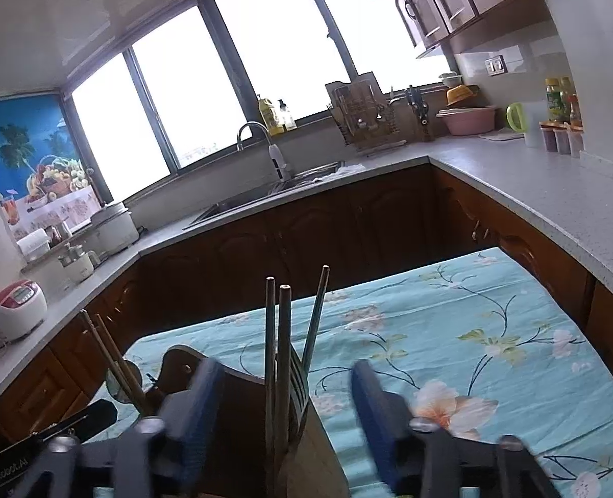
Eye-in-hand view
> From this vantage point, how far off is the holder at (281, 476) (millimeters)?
126 millimeters or so.
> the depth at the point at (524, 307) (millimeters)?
The depth is 335 millimeters.
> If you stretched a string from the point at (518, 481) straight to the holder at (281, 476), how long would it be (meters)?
Estimated: 0.117 meters.
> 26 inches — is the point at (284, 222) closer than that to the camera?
no
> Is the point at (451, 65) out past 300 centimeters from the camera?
no
